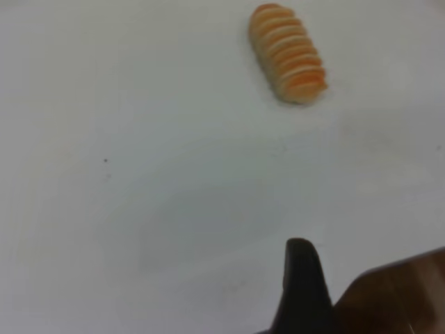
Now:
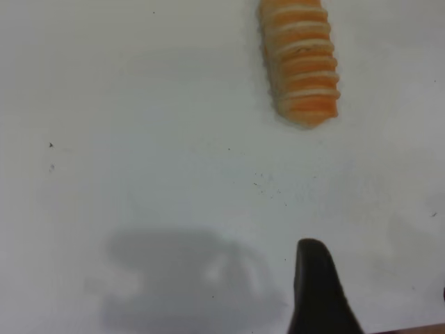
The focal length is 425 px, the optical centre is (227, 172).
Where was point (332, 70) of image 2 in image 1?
[314, 54]
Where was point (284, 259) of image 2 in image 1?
[311, 208]
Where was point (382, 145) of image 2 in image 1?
[374, 106]
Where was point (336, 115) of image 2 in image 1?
[326, 87]
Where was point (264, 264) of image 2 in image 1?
[294, 215]
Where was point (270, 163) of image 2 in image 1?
[281, 137]
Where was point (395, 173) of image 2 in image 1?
[393, 124]
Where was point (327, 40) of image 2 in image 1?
[303, 35]
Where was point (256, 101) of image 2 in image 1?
[260, 96]
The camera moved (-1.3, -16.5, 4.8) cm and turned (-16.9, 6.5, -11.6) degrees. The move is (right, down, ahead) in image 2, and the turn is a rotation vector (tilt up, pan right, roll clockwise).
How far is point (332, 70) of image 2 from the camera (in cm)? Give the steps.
In image 1: (314, 54)
Lens distortion: small
With the camera's turn undone = (314, 54) rotated by (16.9, -6.5, 11.6) degrees = (311, -74)
Parallax in y = -74 - 70 = -144 px
Pixels from centre = -74 - 172 = -246 px
Depth = (focal length * move down - pixels from centre * move ahead) / parallax = (425 * (-16.5) - (-246) * 4.8) / (-144) = (-7012.5 - (-1180.8)) / (-144) = -5831.7 / (-144) = 40.5 cm
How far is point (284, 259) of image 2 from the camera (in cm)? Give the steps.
In image 1: (311, 208)
Lens distortion: small
With the camera's turn undone = (311, 208) rotated by (16.9, -6.5, 11.6) degrees = (266, 94)
Parallax in y = 94 - 259 = -165 px
Pixels from centre = 94 - 172 = -78 px
Depth = (focal length * move down - pixels from centre * move ahead) / parallax = (425 * (-16.5) - (-78) * 4.8) / (-165) = (-7012.5 - (-374.4)) / (-165) = -6638.1 / (-165) = 40.2 cm
